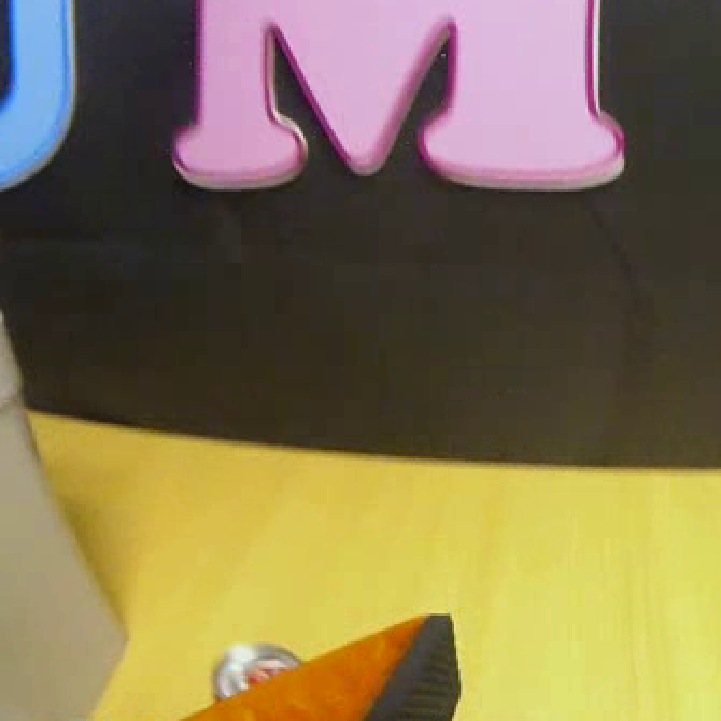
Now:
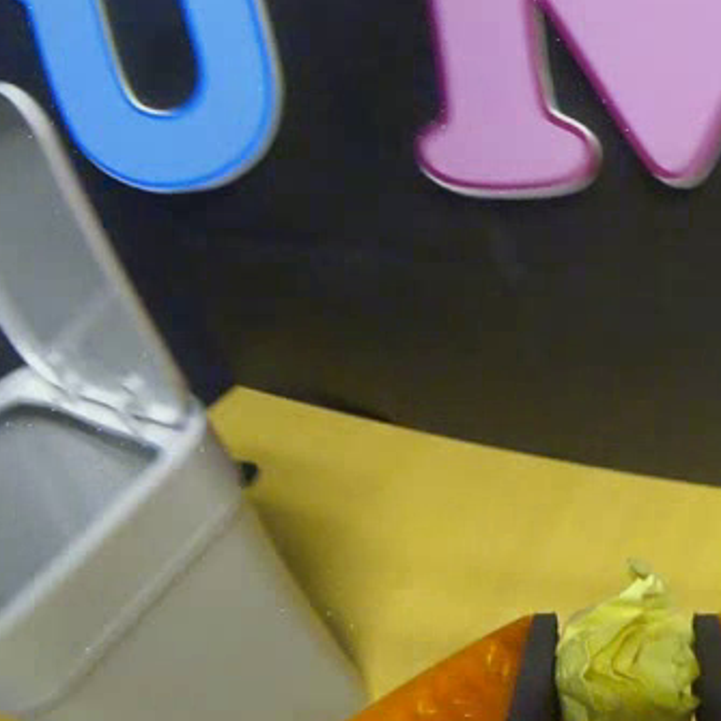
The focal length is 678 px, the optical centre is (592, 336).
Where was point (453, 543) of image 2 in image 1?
[189, 514]
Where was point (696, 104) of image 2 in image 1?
[376, 108]
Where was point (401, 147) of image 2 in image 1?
[160, 148]
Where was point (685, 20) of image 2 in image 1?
[372, 47]
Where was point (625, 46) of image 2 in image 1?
[330, 66]
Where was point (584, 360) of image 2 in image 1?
[292, 337]
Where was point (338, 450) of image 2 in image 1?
[89, 452]
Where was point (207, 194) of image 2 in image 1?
[2, 193]
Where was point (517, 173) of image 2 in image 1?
[245, 165]
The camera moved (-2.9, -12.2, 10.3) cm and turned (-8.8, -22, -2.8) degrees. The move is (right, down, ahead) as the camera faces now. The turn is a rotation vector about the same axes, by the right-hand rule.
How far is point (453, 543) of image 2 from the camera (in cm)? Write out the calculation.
Match in image 1: (189, 514)
Lens distortion: too large to triangulate
Depth ≈ 55.8 cm
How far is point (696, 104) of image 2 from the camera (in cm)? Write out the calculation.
Match in image 1: (376, 108)
Lens distortion: too large to triangulate
Depth ≈ 35.4 cm
